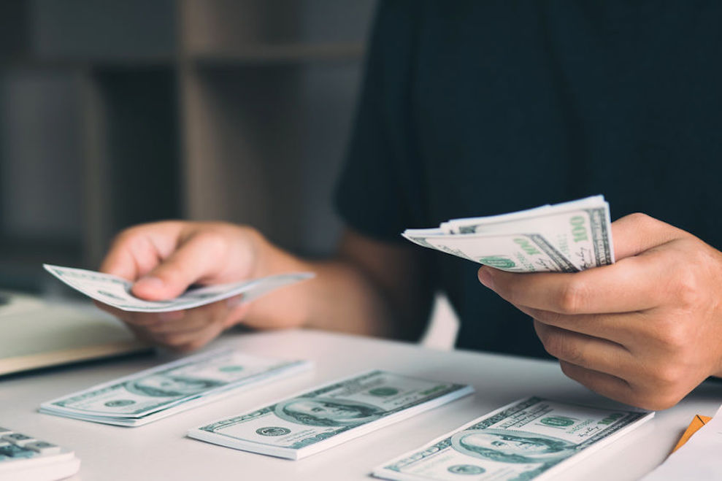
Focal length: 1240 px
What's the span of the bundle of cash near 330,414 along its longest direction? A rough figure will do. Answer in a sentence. The longest measurement of the bundle of cash near 330,414 is around 0.14 m.
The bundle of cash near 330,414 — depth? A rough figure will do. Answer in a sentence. Seen from the camera, the bundle of cash near 330,414 lies at a depth of 0.63 m.
